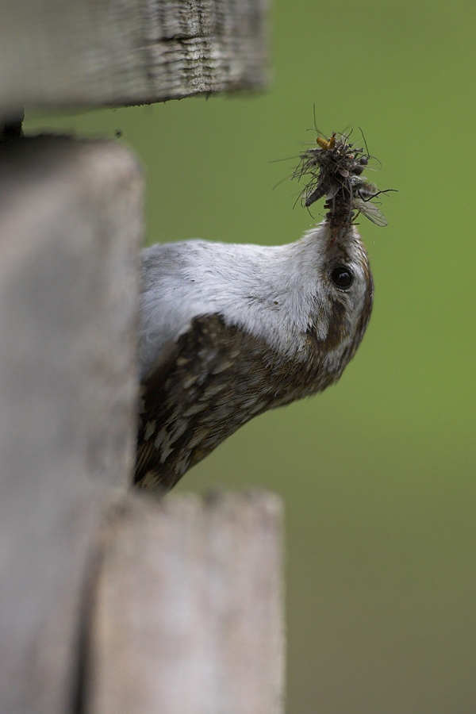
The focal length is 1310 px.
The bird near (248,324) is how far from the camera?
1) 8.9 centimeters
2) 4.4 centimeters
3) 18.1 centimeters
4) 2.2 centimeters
3)
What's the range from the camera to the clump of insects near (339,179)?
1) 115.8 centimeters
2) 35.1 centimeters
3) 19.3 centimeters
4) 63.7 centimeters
3)
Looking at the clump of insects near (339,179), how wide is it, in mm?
14 millimeters
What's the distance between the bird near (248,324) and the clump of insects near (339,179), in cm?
2.8 centimeters
